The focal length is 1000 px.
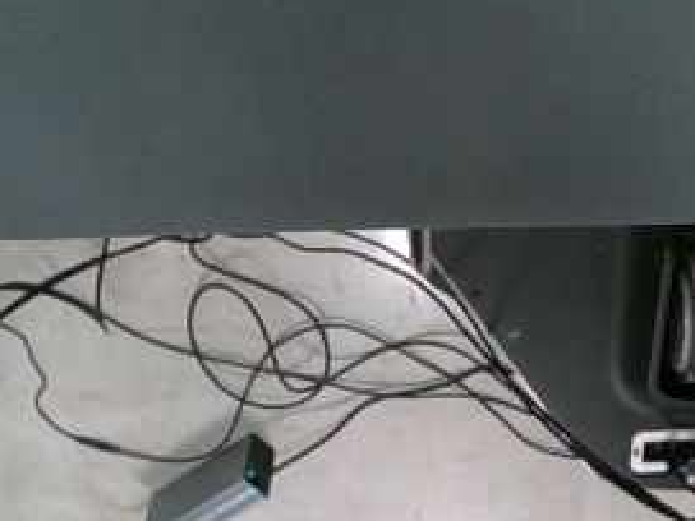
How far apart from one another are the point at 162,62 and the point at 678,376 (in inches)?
32.10

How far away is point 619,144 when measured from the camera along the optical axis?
0.717 feet

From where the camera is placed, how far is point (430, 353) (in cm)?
133.8

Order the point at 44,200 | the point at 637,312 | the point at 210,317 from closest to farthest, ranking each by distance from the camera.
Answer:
1. the point at 44,200
2. the point at 637,312
3. the point at 210,317

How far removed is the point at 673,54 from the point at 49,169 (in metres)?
0.136

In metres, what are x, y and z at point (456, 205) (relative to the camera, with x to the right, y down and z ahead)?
(0.025, -0.012, 0.229)

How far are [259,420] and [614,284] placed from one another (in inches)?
25.99

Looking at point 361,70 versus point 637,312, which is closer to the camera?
point 361,70

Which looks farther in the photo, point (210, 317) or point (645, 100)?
point (210, 317)

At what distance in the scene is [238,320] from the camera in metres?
1.325

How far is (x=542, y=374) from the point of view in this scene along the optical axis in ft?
3.145

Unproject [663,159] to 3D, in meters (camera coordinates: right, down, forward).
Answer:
(0.070, -0.022, 0.220)

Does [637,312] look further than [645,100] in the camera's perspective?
Yes

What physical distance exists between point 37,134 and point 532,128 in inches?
4.18

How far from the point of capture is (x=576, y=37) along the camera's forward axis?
207 mm

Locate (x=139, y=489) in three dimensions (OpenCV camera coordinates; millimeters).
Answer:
(-308, 343, 1495)

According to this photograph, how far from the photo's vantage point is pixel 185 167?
0.228m

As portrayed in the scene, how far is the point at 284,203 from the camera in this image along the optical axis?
23.1 centimetres

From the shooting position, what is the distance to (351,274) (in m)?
1.281

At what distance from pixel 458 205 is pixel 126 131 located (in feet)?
0.242

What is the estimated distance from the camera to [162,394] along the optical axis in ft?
4.594

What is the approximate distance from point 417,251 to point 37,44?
76.8cm

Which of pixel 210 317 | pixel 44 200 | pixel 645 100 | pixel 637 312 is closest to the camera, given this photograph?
pixel 645 100
